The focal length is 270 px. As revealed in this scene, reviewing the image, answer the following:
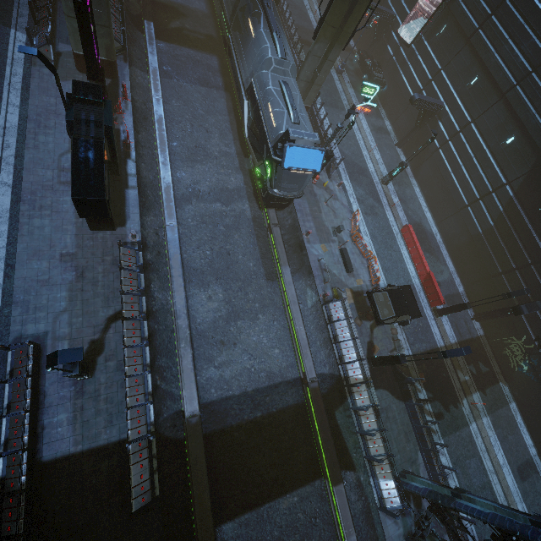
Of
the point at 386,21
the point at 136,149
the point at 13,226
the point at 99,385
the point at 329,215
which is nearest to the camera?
the point at 99,385

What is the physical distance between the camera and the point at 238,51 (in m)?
20.8

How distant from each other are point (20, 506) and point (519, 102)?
111 ft

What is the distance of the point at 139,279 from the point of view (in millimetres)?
13320

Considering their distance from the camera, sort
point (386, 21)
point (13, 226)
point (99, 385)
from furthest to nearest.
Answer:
point (386, 21) > point (13, 226) > point (99, 385)

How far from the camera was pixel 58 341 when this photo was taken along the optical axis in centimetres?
1137

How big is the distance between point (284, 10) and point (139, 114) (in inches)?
796

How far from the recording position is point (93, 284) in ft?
41.4

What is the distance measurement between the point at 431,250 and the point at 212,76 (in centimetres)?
2368

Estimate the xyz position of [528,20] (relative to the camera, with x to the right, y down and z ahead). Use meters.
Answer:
(17.45, -16.88, 18.28)

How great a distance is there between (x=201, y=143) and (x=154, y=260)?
9.93m

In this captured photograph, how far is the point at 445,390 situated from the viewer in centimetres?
1831

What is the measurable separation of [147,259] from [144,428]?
25.9 ft

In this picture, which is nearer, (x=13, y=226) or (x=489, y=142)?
(x=13, y=226)

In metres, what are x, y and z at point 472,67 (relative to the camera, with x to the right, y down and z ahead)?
(16.14, -16.28, 21.66)

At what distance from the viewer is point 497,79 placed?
20.0 metres

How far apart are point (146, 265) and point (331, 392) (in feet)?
41.5

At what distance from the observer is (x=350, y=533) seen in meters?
13.2

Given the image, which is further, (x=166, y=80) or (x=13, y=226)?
(x=166, y=80)

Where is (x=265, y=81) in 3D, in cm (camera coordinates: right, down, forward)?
(-35, -1196, 1712)

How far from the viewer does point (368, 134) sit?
26.3 meters

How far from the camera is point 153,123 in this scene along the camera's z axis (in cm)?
1831

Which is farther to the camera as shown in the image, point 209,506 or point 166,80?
point 166,80
